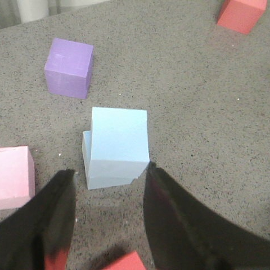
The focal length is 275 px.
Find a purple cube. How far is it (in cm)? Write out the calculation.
Position in the image: (69, 67)
Edge pixels: (63, 95), (74, 42)
Apparent span = sqrt((74 - 63)^2 + (95 - 42)^2) = 54 px
Physical span: about 8.2 cm
Distance from the camera = focal length * physical span / apparent span = 275 * 8.2 / 54 = 41.8 cm
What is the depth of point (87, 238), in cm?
34.3
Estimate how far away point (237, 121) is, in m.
0.45
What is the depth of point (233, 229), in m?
0.07
